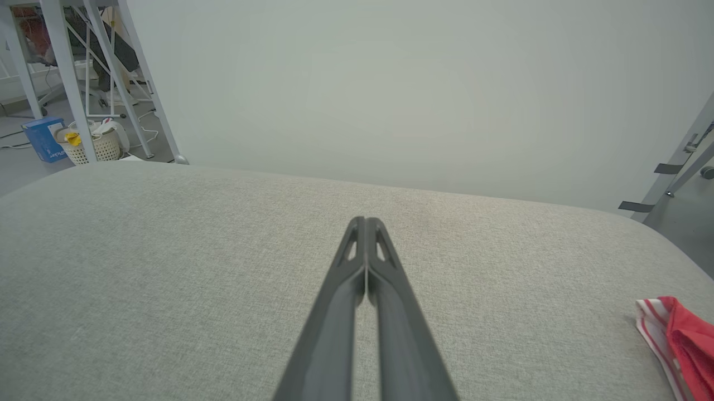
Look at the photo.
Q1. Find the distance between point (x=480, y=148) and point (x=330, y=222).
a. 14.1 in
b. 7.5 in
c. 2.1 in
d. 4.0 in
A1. a. 14.1 in

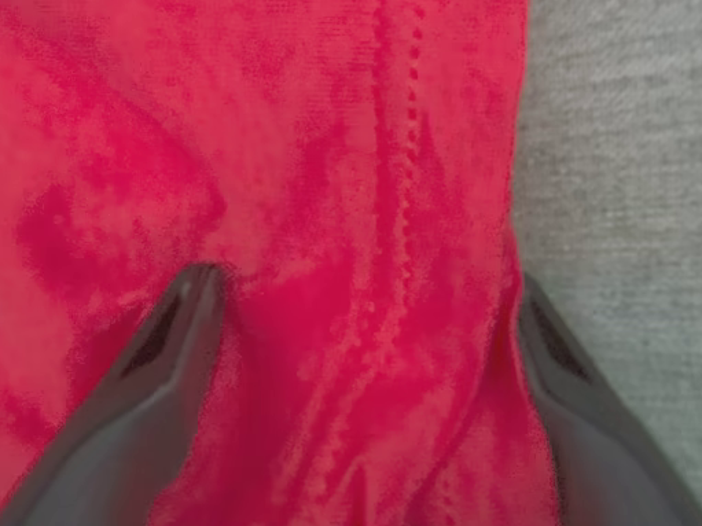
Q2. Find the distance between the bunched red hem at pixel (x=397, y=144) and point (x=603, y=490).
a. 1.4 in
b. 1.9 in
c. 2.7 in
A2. b. 1.9 in

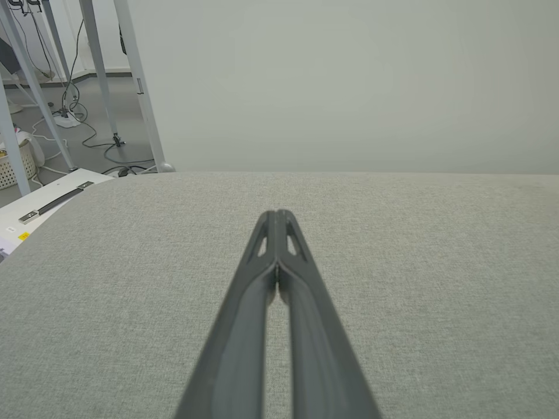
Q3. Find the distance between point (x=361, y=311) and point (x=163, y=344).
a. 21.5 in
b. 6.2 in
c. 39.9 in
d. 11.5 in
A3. b. 6.2 in

